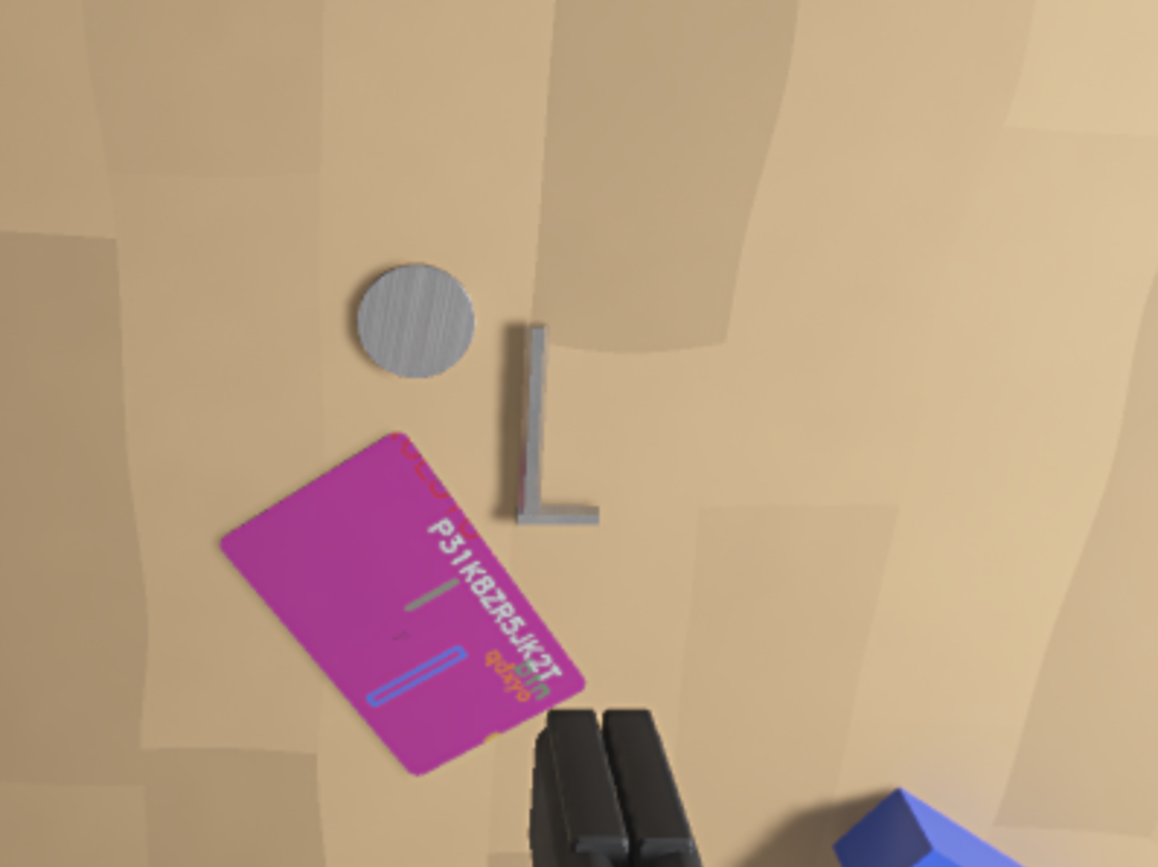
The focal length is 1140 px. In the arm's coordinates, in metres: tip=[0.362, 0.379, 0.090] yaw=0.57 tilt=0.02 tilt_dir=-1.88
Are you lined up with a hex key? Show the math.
Hex key: pixel (533, 440)
Going straight down, the gripper lands at: (524, 434)
Gap right in the picture ≈ 0.003 m
Gap up in the picture ≈ -0.001 m
Picture right, in the arm's axes = (cos(yaw), sin(yaw)) = (cos(0.57), sin(0.57)) = (0.842, 0.540)
Picture up, in the arm's axes = (-sin(yaw), cos(yaw)) = (-0.540, 0.842)
Move = gap right × picture right + gap up × picture up = 0.003 × (0.842, 0.540) + (-0.001) × (-0.540, 0.842) = (0.003, 0.001) m
New position = tip + move = (0.362, 0.379) + (0.003, 0.001) = (0.365, 0.380) m
Distance to move = √(0.003² + 0.001²) = 0.003 m
Lined up (within 0.02 m)? 0.003 < 0.02, so yes
